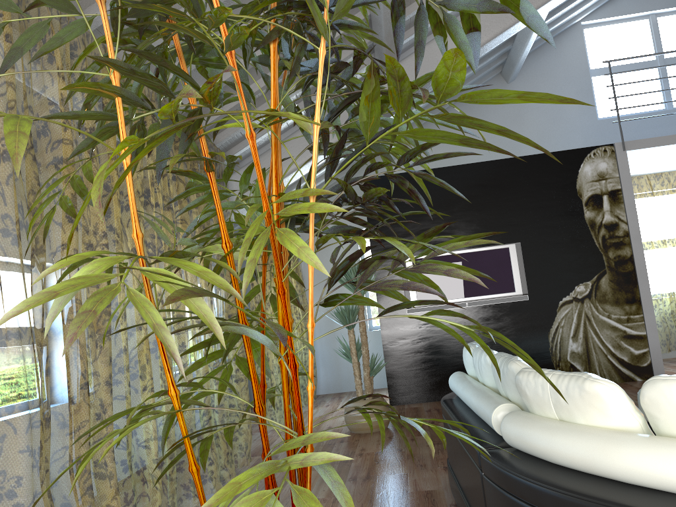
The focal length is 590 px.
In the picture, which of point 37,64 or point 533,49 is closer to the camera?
point 37,64

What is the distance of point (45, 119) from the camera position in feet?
2.76

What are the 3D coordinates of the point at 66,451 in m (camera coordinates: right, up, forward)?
(-2.75, -2.00, 5.92)

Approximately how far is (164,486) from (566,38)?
25.9ft

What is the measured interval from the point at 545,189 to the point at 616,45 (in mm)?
3393

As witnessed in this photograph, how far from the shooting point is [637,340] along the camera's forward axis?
6.30 meters

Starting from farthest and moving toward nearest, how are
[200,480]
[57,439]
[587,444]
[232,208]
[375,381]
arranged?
[375,381], [57,439], [587,444], [232,208], [200,480]

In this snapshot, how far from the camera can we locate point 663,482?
1367 mm

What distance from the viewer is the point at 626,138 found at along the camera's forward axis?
8159mm

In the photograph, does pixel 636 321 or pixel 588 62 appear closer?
pixel 636 321

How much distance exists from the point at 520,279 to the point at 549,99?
6.18 meters

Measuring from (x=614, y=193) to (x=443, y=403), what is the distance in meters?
4.39

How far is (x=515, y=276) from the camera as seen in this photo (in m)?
6.45

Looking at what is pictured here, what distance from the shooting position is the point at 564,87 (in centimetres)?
832

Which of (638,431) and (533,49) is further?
(533,49)

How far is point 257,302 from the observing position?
595 inches

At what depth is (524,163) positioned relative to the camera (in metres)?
6.61

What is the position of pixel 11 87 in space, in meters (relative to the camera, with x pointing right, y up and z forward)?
(-5.41, 2.75, 9.71)

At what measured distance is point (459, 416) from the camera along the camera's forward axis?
8.85 feet

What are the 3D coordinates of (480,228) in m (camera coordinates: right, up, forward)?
(1.61, 0.29, 6.59)

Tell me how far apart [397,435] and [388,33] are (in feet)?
10.8

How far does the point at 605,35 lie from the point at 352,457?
7.28m

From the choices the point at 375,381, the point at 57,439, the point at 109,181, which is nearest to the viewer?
the point at 57,439
